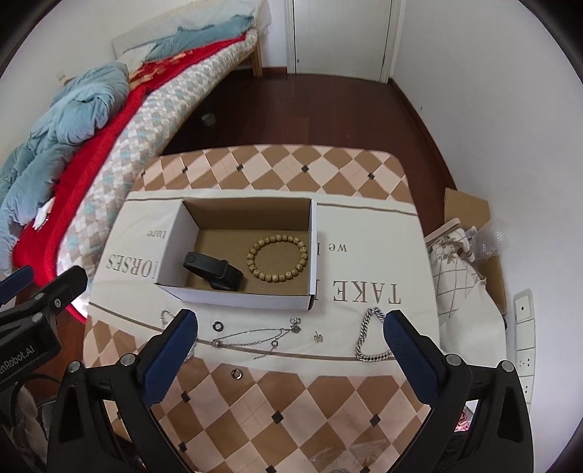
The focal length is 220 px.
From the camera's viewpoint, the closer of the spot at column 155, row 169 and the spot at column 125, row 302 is the spot at column 125, row 302.
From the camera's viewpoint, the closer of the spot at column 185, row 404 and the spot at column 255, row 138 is the spot at column 185, row 404.
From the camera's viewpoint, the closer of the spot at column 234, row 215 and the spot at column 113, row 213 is the spot at column 234, row 215.
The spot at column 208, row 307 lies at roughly 28.0 centimeters from the camera.
